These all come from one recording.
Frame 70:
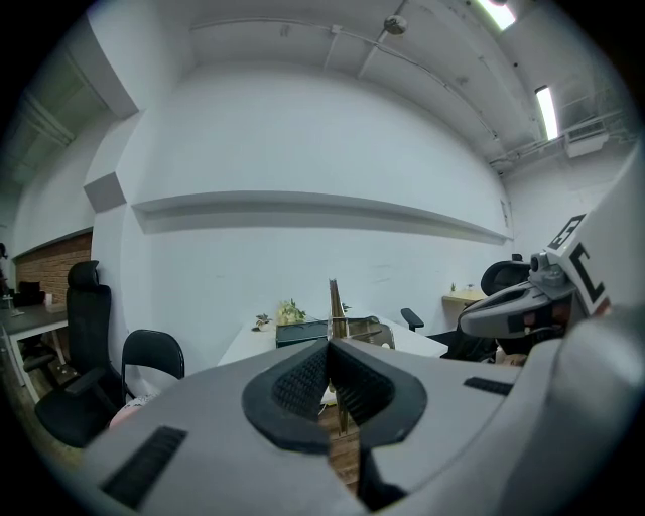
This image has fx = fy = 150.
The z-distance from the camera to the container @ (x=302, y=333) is 54 cm.
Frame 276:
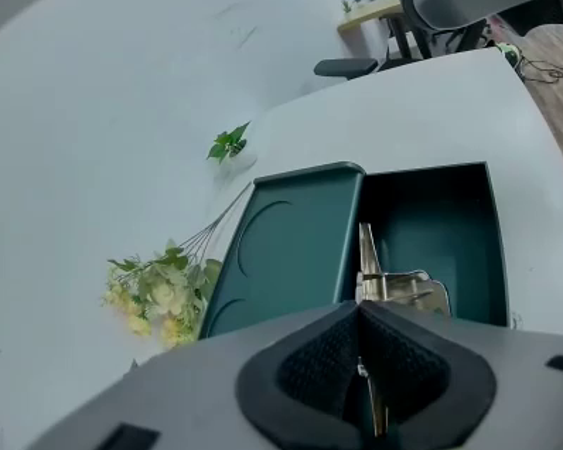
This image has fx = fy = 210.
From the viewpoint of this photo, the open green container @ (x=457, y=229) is 15 cm away.
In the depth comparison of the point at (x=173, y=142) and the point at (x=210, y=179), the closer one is the point at (x=173, y=142).
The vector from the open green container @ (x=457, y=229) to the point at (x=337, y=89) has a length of 41 cm.
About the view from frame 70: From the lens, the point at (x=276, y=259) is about 86 cm away.
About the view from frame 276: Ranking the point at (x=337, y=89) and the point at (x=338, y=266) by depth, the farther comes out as the point at (x=337, y=89).
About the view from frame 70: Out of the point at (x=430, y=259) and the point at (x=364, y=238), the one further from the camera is the point at (x=430, y=259).
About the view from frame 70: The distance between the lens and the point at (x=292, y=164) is 76 cm.
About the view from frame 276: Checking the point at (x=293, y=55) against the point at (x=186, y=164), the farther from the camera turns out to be the point at (x=293, y=55).
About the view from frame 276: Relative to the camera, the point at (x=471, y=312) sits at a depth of 12 cm.
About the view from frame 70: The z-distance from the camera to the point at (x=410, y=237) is 115 cm.
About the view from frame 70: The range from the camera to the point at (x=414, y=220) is 117 cm.
